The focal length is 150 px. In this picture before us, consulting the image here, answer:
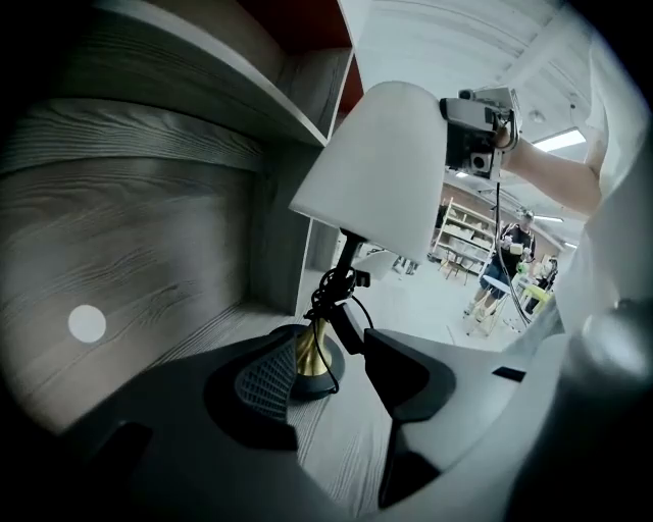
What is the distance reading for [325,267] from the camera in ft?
1.822

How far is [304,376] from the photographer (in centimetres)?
20.2

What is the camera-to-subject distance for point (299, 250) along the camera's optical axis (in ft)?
0.922

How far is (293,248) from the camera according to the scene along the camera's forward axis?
283 millimetres

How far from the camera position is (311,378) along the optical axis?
7.93 inches

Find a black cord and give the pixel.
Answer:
[342,291]

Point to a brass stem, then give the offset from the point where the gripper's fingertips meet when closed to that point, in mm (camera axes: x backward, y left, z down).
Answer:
[311,352], offset (-98, 32, 86)

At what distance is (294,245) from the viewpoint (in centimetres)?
28.1

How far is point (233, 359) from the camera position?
50mm

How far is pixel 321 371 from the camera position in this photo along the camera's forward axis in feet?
0.694
